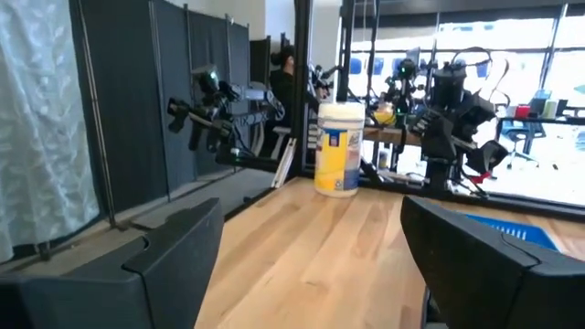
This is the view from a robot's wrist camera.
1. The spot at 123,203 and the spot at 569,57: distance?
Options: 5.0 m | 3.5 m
5.0 m
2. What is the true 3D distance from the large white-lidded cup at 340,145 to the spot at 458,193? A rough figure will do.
0.3 m
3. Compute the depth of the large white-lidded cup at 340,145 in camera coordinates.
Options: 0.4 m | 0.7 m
0.7 m
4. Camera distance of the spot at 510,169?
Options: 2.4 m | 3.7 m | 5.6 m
3.7 m
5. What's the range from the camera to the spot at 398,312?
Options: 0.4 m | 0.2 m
0.4 m
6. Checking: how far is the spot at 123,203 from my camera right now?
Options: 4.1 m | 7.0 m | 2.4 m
2.4 m
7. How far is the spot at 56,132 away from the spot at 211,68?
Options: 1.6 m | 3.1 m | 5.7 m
1.6 m
